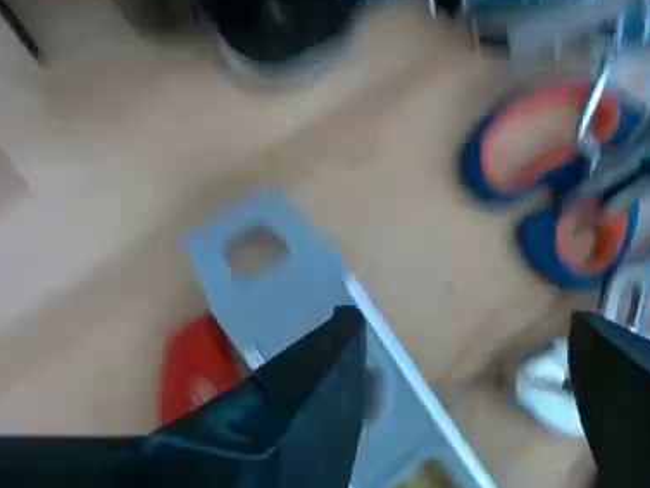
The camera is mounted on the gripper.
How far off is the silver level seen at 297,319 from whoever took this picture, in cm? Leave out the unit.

16.3

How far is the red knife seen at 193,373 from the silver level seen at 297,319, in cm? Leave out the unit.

3.5

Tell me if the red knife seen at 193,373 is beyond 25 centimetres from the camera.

no

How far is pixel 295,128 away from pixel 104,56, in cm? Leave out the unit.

6.5

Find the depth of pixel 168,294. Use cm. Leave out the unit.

18.3

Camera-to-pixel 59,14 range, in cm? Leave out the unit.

19.1

